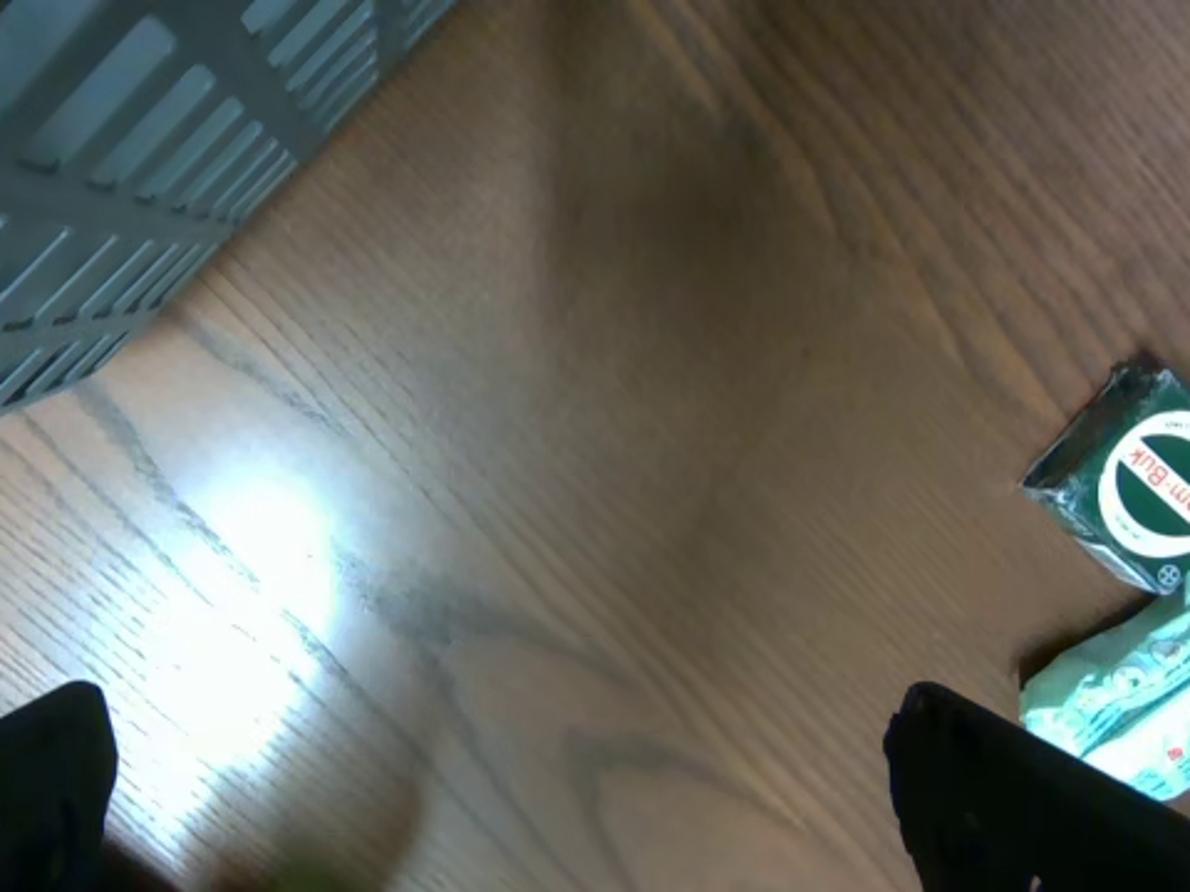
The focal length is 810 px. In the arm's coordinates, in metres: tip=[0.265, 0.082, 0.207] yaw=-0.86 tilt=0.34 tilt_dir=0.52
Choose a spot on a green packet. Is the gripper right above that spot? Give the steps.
Green packet: at (1146, 479)
Going straight down, the gripper lands at: (454, 468)
Gap right in the image ≈ 0.258 m
Gap up in the image ≈ 0.001 m
Image right, in the arm's axes = (cos(yaw), sin(yaw)) = (cos(-0.86), sin(-0.86)) = (0.652, -0.758)
Image up, in the arm's axes = (-sin(yaw), cos(yaw)) = (0.758, 0.652)
Move = gap right · image right + gap up · image up = 0.258 · (0.652, -0.758) + 0.001 · (0.758, 0.652) = (0.169, -0.195) m
New position = tip + move = (0.265, 0.082) + (0.169, -0.195) = (0.434, -0.113) m
Length of the move = √(0.169² + (-0.195)²) = 0.258 m
Lined up (within 0.02 m)? 0.258 ≥ 0.02, so no
